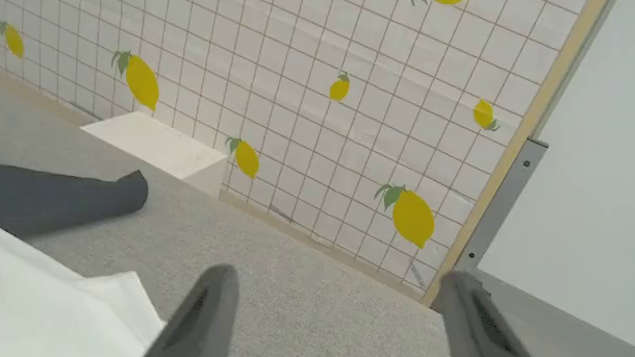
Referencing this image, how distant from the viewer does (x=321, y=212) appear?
99.8 cm

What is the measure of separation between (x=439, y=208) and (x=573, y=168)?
0.951 feet

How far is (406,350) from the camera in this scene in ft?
1.190

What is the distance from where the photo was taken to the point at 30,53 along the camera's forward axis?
1.162m

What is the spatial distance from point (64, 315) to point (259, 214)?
805 mm

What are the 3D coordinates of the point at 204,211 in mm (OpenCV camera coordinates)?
(-97, 28, 440)

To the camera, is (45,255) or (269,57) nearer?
(45,255)

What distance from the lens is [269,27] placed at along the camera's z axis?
924 mm

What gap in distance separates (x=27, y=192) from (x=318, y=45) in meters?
0.625

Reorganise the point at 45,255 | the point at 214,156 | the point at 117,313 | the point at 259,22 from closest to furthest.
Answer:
the point at 117,313 < the point at 45,255 < the point at 259,22 < the point at 214,156

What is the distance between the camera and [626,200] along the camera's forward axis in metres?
0.959

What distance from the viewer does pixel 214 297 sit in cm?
9.8

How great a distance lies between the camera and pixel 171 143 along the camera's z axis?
101.3 centimetres

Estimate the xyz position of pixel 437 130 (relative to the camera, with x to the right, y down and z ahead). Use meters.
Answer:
(0.197, -0.078, 0.864)

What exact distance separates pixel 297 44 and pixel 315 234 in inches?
13.98

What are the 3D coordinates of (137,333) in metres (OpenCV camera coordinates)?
(-0.094, 0.081, 0.263)

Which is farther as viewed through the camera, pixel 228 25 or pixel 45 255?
pixel 228 25

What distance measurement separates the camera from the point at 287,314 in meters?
0.351

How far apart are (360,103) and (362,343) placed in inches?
23.76

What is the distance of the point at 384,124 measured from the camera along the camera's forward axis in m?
0.896

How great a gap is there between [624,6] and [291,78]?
56.7cm

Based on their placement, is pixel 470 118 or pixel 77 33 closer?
pixel 470 118

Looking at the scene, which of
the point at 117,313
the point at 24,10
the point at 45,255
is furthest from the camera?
the point at 24,10
